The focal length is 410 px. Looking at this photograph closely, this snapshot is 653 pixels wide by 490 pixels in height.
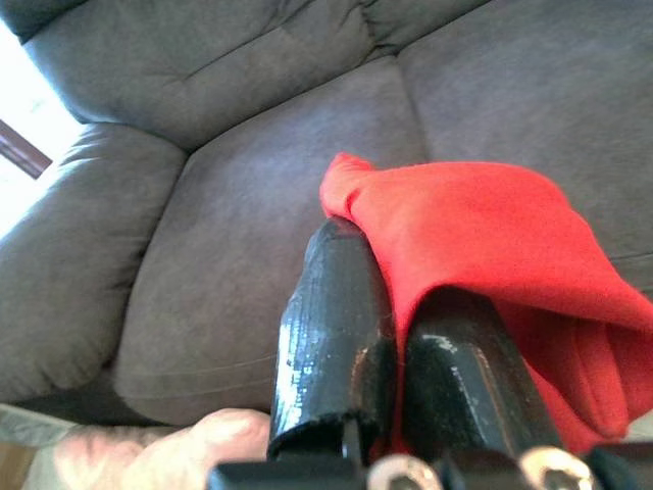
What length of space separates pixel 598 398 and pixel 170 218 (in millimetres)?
687

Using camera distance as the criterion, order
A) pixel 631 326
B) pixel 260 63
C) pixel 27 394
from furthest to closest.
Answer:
pixel 260 63 > pixel 27 394 > pixel 631 326

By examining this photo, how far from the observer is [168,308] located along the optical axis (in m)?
0.546

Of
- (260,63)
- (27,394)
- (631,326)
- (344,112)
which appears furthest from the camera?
(260,63)

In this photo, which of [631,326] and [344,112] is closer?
[631,326]

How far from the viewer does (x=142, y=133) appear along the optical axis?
2.805 ft

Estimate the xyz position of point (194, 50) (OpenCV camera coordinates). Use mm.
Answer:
(-250, -355, 778)

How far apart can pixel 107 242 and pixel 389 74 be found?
1.714ft

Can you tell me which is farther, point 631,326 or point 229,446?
point 229,446

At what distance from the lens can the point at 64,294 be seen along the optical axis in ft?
1.807

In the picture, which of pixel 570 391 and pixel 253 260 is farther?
pixel 253 260

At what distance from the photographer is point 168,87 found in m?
0.816

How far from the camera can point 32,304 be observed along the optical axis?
533 millimetres

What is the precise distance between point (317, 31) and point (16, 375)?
68.7 centimetres

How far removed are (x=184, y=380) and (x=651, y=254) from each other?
1.732ft

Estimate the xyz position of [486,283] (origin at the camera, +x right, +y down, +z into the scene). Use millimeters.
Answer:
(22, 6, 58)

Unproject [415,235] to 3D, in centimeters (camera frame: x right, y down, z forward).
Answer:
(1.4, -0.1, 6.3)

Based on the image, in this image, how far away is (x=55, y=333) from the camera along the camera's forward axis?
0.519 meters

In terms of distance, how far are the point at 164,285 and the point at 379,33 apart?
0.564 meters

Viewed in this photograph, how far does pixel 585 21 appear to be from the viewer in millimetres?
489

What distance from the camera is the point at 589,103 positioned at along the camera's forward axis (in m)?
0.414

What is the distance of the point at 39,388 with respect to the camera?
1.668ft

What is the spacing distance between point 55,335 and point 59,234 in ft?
0.563
